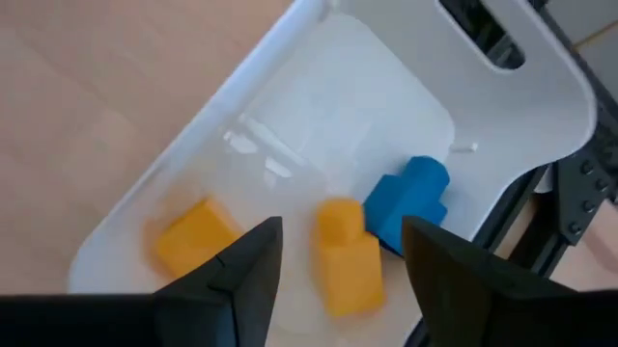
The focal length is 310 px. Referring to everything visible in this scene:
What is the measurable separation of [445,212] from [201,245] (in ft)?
0.46

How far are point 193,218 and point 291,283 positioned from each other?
71 millimetres

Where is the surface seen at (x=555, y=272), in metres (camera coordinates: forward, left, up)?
(0.260, -0.204, -0.081)

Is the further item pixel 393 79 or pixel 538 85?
pixel 393 79

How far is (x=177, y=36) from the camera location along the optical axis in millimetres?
171

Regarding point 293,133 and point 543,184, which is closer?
point 293,133

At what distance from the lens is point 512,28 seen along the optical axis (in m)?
0.14

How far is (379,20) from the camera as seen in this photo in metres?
0.19

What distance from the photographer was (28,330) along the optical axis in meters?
0.04

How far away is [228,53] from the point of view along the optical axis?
17.9 cm

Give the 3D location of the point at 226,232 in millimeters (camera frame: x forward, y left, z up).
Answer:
(172, 46, -31)

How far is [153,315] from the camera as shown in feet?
0.12

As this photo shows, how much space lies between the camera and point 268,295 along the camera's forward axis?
0.09 meters

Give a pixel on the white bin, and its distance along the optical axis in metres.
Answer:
(319,87), 0.193 metres

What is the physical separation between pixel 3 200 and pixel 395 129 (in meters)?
0.22

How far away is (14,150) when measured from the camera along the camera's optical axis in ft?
0.50

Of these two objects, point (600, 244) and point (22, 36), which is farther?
point (600, 244)

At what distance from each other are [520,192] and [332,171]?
136 mm
